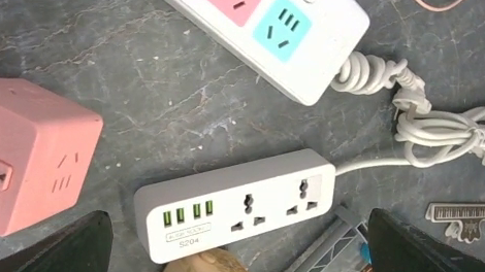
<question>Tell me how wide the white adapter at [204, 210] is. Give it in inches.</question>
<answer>Close to 2.2 in.</answer>
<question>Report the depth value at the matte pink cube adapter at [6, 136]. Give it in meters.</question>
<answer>Maybe 0.198 m.</answer>
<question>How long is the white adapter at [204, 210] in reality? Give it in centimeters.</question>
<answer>Maybe 16.1 cm.</answer>
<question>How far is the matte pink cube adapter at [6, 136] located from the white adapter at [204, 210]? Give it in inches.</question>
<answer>About 5.9 in, straight-line.</answer>
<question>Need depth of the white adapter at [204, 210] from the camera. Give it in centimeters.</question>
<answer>It's roughly 31.8 cm from the lens.</answer>
